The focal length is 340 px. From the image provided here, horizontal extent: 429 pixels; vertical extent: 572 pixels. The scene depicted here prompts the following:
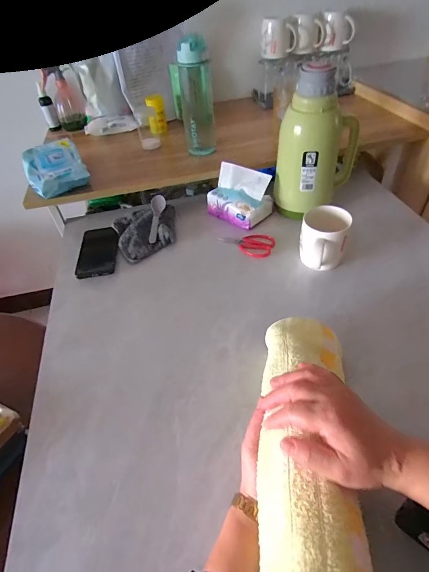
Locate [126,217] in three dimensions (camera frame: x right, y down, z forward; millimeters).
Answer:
(-203, -157, 774)

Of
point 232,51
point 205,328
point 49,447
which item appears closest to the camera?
point 49,447

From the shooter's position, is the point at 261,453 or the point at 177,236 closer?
the point at 261,453

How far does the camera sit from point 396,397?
459 millimetres

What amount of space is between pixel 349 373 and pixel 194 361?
0.23 m

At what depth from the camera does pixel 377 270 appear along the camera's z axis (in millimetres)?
622

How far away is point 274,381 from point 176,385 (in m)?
0.18

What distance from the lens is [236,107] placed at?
1052mm

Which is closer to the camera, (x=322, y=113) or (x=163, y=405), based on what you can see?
(x=163, y=405)

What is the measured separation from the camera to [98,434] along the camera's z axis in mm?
447

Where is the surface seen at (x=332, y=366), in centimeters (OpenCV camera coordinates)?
(15.0, 10.2, 42.7)

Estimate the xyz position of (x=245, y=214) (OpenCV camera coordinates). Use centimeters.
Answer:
(6.5, -15.1, 71.0)

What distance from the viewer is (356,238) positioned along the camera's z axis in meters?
0.68

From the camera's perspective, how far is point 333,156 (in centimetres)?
66.9

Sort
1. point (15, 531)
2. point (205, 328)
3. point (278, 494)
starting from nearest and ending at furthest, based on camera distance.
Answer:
point (278, 494) → point (15, 531) → point (205, 328)

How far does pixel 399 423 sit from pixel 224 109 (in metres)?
0.98

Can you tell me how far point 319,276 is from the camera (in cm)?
63.7

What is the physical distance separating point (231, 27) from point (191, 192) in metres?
0.48

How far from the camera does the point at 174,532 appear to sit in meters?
0.37

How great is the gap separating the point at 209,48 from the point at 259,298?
91.0 centimetres

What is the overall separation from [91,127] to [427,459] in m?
1.02

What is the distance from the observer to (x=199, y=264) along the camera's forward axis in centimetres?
67.6

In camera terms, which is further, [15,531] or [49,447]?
[49,447]
